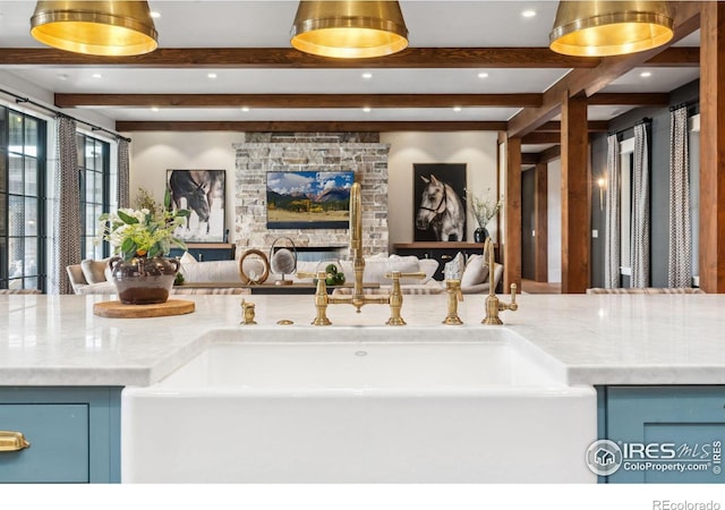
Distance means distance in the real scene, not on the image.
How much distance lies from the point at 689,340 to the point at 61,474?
1225 millimetres

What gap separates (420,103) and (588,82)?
2.23 m

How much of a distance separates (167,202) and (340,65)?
160 inches

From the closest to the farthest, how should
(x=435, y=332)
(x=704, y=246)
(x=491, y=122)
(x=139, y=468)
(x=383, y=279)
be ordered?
(x=139, y=468) → (x=435, y=332) → (x=704, y=246) → (x=383, y=279) → (x=491, y=122)

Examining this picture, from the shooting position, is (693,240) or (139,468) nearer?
(139,468)

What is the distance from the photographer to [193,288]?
14.4ft

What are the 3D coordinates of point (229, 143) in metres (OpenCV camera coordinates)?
(-2.17, -1.82, 10.00)

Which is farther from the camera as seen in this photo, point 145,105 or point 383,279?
point 145,105

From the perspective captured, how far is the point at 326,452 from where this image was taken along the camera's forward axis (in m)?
1.01

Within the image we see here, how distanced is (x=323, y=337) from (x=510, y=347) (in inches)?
17.7

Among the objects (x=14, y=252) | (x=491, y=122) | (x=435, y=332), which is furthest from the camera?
(x=491, y=122)

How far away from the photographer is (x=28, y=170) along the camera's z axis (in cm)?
697

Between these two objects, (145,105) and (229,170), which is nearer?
(145,105)

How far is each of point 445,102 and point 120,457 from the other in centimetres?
717

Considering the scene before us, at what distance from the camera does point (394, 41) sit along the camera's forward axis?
71.7 inches

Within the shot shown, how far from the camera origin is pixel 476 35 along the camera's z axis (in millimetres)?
5383

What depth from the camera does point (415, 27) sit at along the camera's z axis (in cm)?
516

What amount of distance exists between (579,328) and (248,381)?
0.81 m

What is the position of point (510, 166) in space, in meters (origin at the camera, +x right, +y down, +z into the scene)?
(2.25, -1.35, 9.34)

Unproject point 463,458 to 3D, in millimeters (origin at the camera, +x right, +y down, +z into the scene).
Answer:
(167, 334, 1009)

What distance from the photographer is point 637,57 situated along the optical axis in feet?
16.8

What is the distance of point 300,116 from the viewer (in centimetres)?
904

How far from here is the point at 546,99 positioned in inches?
291
